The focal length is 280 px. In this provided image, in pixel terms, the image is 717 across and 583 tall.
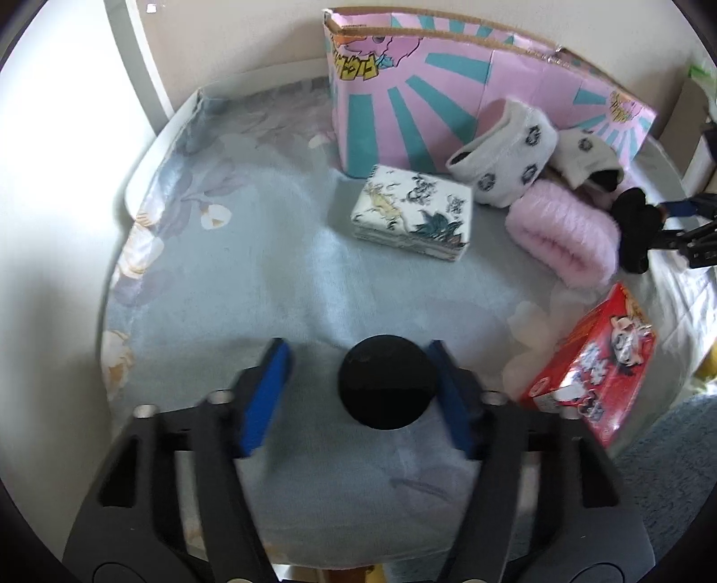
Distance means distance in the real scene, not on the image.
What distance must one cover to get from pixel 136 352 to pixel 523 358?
0.21 metres

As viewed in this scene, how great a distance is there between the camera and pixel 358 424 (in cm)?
11.3

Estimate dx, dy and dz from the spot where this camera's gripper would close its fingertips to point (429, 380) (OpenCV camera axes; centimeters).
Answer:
(2.9, -0.2, -2.9)

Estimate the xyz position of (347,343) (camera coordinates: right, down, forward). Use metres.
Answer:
(-0.004, 0.022, 0.127)

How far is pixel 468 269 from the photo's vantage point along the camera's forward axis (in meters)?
0.14

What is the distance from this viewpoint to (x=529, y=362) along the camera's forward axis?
11.6 cm

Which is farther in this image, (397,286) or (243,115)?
(243,115)

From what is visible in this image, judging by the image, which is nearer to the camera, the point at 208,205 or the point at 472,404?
the point at 472,404

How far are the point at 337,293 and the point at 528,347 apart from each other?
103mm

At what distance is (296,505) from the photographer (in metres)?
0.10

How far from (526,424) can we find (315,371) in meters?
0.09

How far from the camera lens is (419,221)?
0.13m

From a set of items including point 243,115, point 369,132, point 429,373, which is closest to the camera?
point 429,373

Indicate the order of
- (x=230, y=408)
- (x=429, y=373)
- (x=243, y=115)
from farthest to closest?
(x=243, y=115) → (x=429, y=373) → (x=230, y=408)

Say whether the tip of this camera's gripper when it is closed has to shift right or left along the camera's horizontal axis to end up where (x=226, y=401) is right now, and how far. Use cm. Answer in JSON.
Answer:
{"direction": "left", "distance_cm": 4.0}

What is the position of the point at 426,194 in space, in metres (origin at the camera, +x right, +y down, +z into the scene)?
(0.038, -0.056, 0.142)

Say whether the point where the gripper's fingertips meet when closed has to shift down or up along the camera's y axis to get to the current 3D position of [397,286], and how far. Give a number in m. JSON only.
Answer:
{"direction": "up", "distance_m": 0.040}

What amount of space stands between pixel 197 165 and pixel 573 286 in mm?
291

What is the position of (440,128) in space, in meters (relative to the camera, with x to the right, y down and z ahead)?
(0.052, -0.103, 0.141)

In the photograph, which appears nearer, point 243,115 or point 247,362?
point 247,362

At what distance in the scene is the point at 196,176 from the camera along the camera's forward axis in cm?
18.0

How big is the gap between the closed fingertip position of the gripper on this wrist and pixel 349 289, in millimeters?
39

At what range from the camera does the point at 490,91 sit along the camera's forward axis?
112 millimetres

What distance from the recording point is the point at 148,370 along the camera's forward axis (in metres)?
0.12

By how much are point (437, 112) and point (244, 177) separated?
0.14 m

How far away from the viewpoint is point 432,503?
0.311 ft
